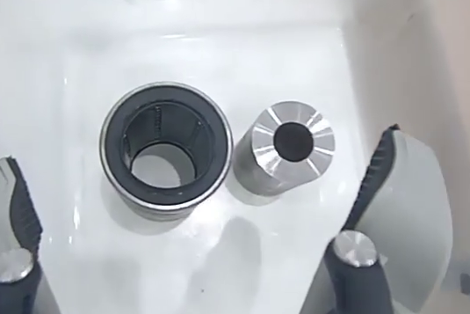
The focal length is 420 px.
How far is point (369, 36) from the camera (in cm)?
23.2
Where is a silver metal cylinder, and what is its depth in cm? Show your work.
Pixel: (286, 148)
Opposite edges: (254, 122), (312, 181)
Size in pixels = sqrt((312 - 254)**2 + (181 - 122)**2) = 83 px
True size ~ 3.6 cm
Distance from the camera = focal length * true size / size in pixels = 420 * 3.6 / 83 = 18.2 cm
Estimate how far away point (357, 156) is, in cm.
23.6
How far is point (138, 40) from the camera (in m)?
0.241
